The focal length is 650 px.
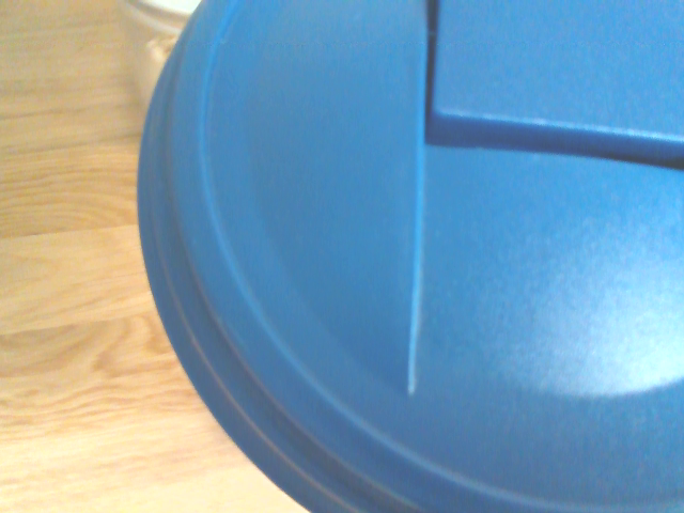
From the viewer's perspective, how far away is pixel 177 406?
0.305 meters

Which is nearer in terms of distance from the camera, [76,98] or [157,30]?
[157,30]

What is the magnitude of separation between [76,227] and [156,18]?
0.131m

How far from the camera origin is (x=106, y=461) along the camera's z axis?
0.291 metres

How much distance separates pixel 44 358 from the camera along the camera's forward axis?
0.305 metres

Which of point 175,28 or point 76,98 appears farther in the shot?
point 76,98

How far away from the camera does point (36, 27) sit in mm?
383

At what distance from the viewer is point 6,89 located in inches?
14.27

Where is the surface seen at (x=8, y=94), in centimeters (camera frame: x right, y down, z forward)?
(-18.5, -8.6, 36.1)

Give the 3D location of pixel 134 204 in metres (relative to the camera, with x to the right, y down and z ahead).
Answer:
(-0.111, -0.024, 0.346)

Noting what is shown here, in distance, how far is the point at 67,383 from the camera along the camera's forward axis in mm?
302

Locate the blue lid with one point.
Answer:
(449, 247)

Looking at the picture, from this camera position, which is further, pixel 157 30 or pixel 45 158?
pixel 45 158

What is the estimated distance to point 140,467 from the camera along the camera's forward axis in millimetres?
292

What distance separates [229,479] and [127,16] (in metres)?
0.204

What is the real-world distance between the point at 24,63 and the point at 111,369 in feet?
0.619

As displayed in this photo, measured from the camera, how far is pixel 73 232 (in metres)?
0.333

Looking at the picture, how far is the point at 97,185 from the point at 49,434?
12.9 cm
